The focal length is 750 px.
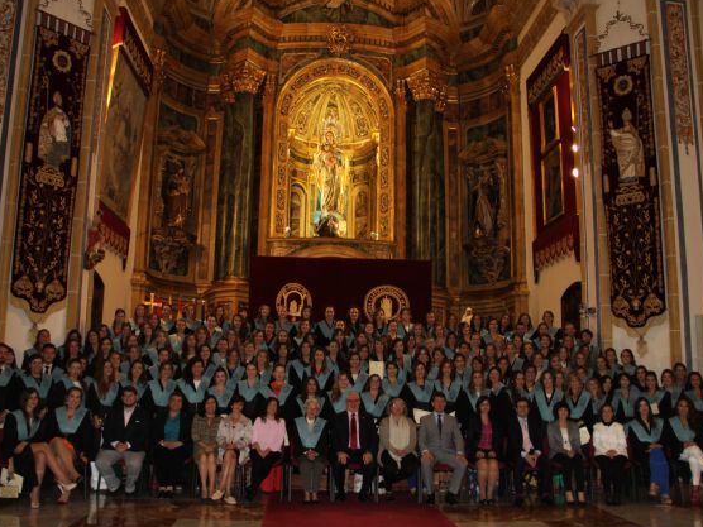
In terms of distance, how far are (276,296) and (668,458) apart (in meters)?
8.14

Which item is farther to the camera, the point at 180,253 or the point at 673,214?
the point at 180,253

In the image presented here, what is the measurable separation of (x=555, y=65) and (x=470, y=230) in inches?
193

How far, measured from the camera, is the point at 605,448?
846 cm

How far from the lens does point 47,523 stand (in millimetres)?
6377

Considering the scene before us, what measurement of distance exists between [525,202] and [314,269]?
206 inches

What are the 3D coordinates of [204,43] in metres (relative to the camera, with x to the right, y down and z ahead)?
(-3.65, -5.45, 18.60)

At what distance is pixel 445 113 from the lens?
1886 cm

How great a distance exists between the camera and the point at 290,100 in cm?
1912

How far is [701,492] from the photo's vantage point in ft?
28.6

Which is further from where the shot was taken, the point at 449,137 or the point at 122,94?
the point at 449,137

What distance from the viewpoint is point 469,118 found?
1874 centimetres

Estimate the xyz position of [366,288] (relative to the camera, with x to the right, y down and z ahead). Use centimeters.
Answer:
(29, 50, 1482)

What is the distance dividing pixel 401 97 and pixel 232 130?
432 cm

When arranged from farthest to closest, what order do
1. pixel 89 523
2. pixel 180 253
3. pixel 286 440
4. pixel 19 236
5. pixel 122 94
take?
pixel 180 253 > pixel 122 94 > pixel 19 236 > pixel 286 440 > pixel 89 523

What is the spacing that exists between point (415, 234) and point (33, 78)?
9732 mm

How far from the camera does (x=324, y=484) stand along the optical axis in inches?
359

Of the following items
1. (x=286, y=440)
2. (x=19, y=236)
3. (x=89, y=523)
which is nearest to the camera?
(x=89, y=523)

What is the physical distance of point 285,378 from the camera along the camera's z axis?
928 cm

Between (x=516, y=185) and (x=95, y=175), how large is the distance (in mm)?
9350

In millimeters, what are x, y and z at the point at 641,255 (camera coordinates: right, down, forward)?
(4333, -113, 11264)

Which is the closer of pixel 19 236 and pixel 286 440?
pixel 286 440

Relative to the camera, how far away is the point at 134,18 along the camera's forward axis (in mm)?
14987
